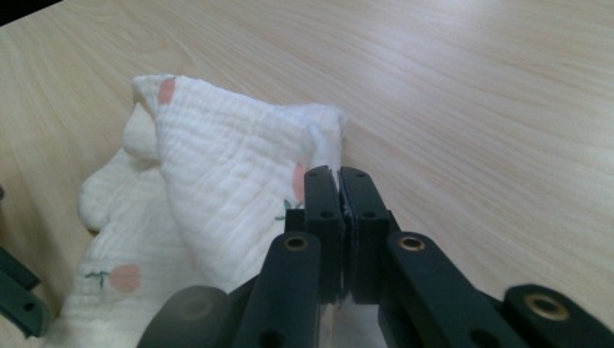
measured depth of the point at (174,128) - 16.3 cm
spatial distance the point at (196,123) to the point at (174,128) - 1.2 cm
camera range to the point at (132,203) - 16.9 cm
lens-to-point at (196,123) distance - 16.3 cm
